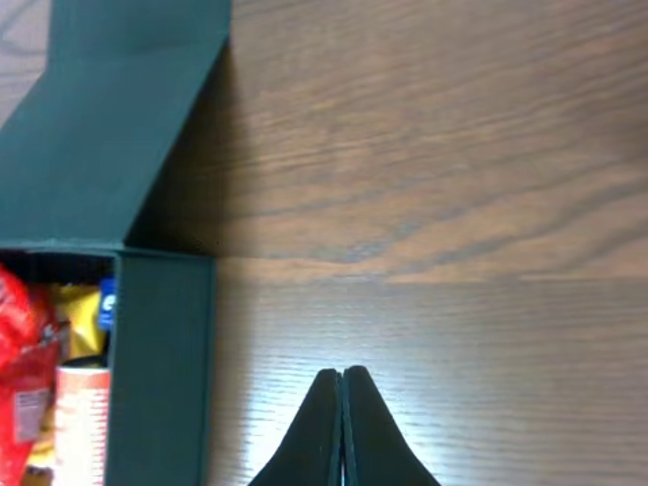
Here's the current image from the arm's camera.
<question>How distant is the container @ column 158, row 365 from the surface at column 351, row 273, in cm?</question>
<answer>It's about 12.9 centimetres.</answer>
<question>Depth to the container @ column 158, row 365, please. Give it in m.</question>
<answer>The container @ column 158, row 365 sits about 0.266 metres away.</answer>
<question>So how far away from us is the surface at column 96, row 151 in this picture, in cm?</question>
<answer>The surface at column 96, row 151 sits about 28.8 centimetres away.</answer>
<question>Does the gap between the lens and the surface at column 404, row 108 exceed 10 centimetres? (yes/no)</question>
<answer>yes</answer>
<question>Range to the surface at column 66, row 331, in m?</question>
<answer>I'd estimate 0.311 metres.</answer>
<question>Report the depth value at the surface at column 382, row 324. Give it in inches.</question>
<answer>Roughly 10.2 inches from the viewpoint.</answer>
